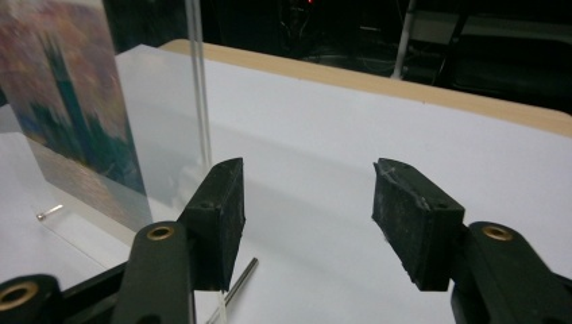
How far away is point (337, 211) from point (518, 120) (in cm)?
32.1

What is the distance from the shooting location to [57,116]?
0.586ft

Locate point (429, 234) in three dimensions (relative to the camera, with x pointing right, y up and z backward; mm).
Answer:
(35, -18, -72)

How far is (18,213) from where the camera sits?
1.050ft

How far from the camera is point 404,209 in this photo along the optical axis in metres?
0.082

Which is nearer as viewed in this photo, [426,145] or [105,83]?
[105,83]

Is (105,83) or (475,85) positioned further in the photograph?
(475,85)

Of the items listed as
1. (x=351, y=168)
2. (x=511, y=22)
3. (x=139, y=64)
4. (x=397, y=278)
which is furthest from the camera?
(x=511, y=22)

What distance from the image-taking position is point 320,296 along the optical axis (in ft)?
0.784

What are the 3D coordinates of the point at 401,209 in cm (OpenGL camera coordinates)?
(3.3, -1.4, -8.3)

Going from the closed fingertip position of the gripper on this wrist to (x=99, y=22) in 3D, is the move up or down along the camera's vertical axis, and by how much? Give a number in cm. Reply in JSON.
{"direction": "up", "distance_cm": 6.6}

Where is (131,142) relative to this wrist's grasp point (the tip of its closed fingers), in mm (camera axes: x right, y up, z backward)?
(-90, 17, -41)

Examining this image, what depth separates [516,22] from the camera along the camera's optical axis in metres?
1.038

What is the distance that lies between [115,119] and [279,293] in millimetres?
180

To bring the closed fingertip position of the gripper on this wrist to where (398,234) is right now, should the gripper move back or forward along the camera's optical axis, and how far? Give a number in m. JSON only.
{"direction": "back", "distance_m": 0.028}

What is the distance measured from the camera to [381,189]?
0.094 m

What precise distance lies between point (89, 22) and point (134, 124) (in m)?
0.047

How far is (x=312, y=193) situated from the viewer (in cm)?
31.8

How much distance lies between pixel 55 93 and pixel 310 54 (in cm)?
198.4

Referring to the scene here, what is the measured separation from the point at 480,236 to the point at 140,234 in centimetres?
7.7

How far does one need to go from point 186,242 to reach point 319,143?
0.321m

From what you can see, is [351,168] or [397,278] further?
[351,168]

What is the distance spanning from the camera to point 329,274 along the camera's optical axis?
25.2 centimetres

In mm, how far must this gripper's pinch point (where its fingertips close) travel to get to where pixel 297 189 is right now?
213

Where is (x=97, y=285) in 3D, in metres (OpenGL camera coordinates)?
(-0.041, -0.027, -0.063)

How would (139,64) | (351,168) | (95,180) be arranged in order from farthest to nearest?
(351,168), (95,180), (139,64)

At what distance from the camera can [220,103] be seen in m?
0.464
